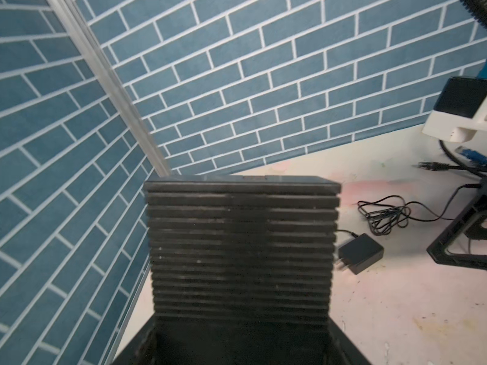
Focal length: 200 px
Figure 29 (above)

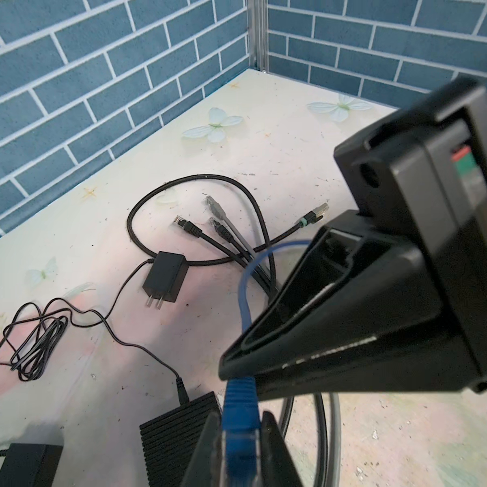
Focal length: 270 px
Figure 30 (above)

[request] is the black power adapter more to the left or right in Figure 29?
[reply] Right
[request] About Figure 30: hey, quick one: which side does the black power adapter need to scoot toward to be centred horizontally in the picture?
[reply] Right
